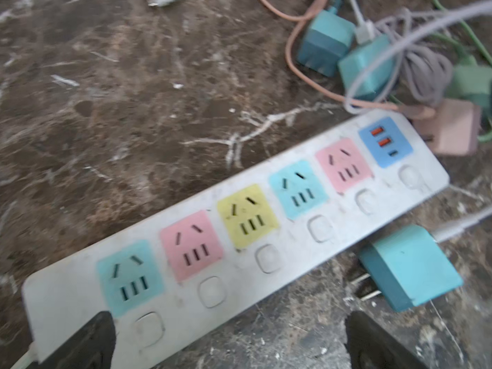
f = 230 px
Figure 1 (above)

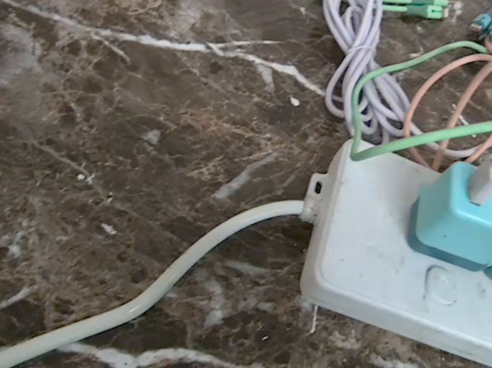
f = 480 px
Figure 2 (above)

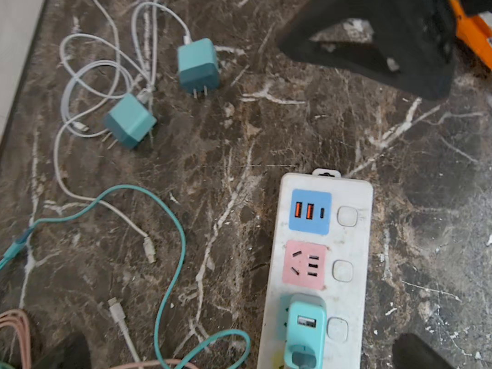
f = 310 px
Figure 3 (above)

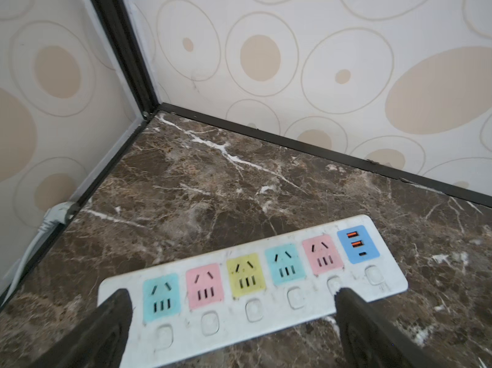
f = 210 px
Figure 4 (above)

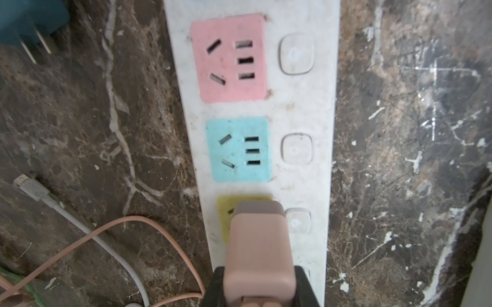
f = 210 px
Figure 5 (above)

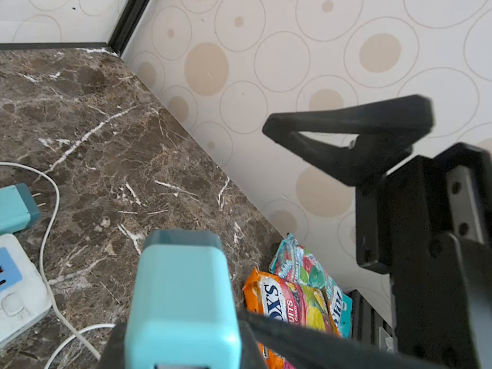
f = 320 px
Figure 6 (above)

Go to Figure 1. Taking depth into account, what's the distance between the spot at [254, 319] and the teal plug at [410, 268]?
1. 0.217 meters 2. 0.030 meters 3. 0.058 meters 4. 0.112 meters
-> 4
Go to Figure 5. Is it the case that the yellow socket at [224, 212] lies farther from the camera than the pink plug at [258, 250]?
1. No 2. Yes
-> 2
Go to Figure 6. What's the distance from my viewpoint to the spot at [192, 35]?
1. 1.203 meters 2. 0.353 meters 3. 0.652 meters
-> 3
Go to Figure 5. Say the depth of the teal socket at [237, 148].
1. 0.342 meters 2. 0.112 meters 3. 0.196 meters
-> 2
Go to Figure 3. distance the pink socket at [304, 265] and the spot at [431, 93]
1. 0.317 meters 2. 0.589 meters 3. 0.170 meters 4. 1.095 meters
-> 3
